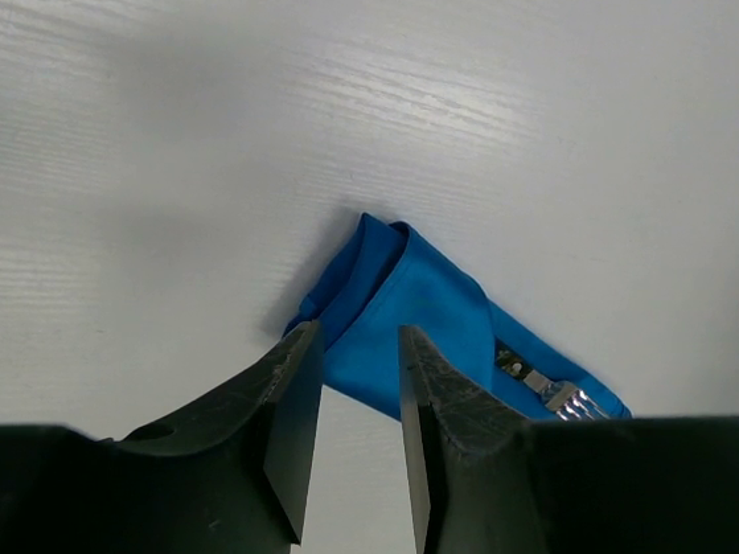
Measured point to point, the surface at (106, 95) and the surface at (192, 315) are 9.9 cm apart.
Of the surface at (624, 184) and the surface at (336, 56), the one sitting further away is the surface at (624, 184).
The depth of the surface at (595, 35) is 26.1 cm.
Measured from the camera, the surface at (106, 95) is 19.7 cm away.
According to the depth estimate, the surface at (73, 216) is 20.8 cm from the camera.
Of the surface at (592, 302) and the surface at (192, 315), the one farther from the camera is the surface at (592, 302).
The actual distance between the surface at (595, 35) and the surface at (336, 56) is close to 13.9 cm.
